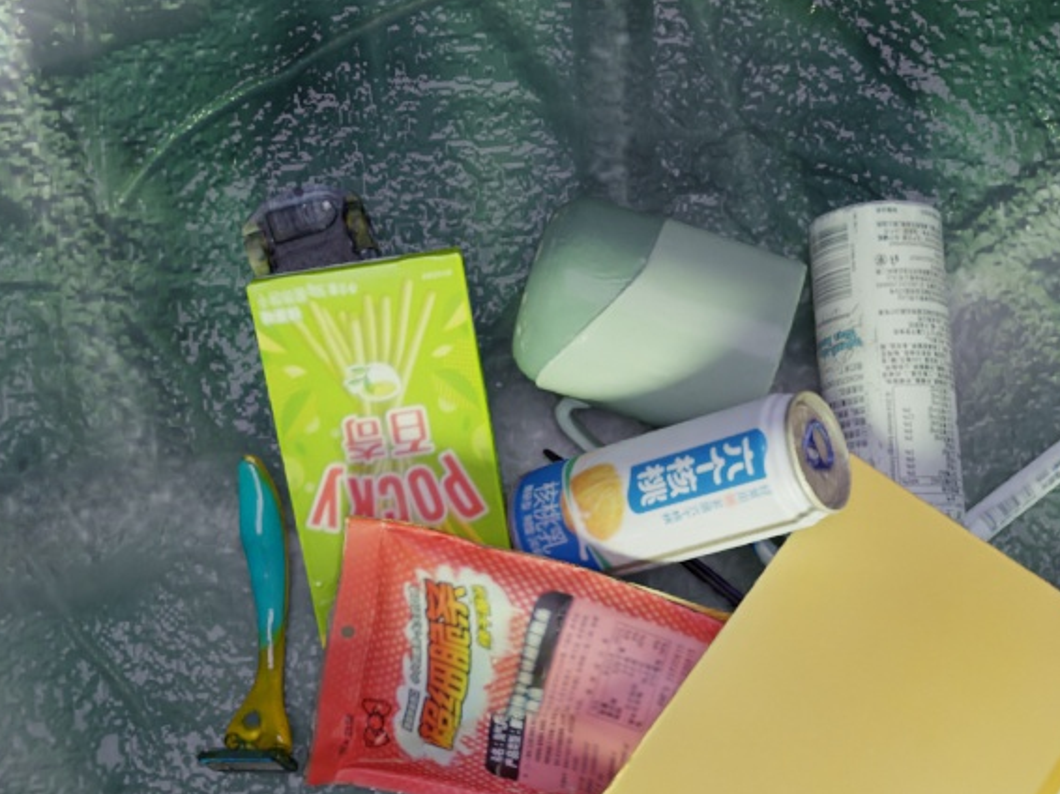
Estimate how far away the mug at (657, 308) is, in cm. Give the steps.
Edges: (518, 304), (775, 380)
Physical span ≈ 11.3 cm
Span in the image = √((775 - 518)² + (380 - 304)²) = 268 px
Focal length ≈ 1720 px
Depth = focal length · physical span / span in the image = 1720 · 11.3 / 268 = 72.5 cm
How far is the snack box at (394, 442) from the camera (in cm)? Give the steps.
Edges: (253, 280), (324, 637)
Physical span ≈ 14.9 cm
Span in the image = √((324 - 253)² + (637 - 280)²) = 364 px
Depth = focal length · physical span / span in the image = 1720 · 14.9 / 364 = 70.4 cm
